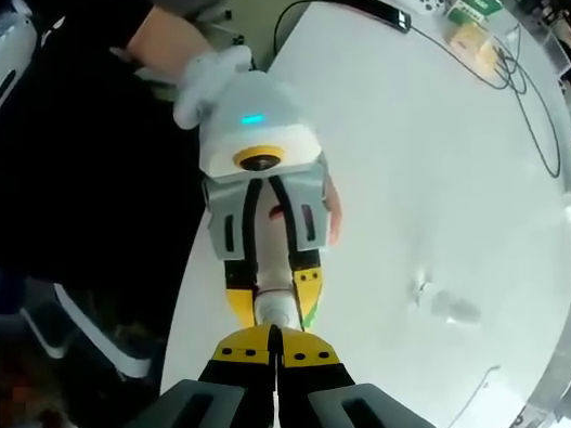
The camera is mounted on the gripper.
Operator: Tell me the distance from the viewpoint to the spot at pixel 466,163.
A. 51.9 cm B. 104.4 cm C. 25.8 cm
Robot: C.
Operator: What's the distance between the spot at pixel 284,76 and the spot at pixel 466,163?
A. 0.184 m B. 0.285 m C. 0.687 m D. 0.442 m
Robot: B.
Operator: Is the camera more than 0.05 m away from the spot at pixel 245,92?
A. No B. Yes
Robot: B.
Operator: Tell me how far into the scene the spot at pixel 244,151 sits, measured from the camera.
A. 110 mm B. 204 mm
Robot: A.
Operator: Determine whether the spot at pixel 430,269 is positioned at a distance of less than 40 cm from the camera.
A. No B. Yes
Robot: B.
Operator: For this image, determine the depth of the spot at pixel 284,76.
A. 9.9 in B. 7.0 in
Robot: A.
